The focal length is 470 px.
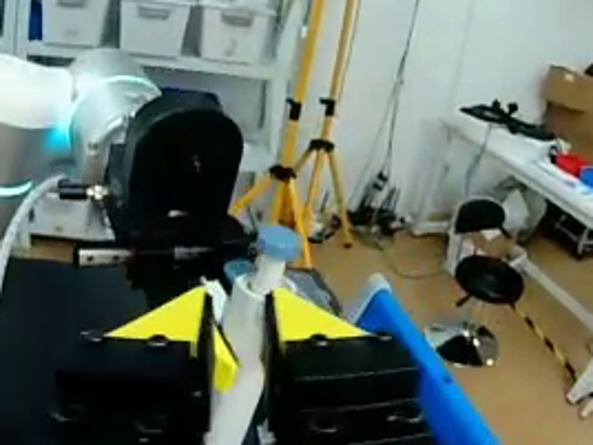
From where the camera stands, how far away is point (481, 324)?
7.165 feet

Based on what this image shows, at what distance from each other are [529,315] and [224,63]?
2021 millimetres

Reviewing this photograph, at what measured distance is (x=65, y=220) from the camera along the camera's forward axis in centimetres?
188.3

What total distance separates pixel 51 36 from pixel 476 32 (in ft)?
7.969

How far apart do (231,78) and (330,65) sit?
0.553 metres

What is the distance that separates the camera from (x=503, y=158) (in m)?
2.140

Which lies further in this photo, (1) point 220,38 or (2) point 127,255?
(1) point 220,38

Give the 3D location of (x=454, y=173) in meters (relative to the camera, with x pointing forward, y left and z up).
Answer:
(3.015, -1.067, 0.291)

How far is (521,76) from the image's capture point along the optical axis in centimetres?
289.0

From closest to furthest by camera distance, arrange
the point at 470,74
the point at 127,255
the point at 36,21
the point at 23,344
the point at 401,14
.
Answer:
the point at 127,255 → the point at 23,344 → the point at 36,21 → the point at 401,14 → the point at 470,74

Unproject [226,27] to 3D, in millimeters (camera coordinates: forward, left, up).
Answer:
(1658, 261, 739)

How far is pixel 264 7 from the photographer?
156.9cm

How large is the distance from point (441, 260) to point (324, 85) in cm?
123.9

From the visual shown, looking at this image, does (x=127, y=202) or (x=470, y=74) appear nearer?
(x=127, y=202)

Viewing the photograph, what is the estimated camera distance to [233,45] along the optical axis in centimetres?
171.3

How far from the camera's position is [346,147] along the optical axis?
2705 millimetres

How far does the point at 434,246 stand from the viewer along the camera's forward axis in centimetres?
284.4

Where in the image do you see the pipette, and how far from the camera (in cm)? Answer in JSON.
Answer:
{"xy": [242, 386], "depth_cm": 21.7}
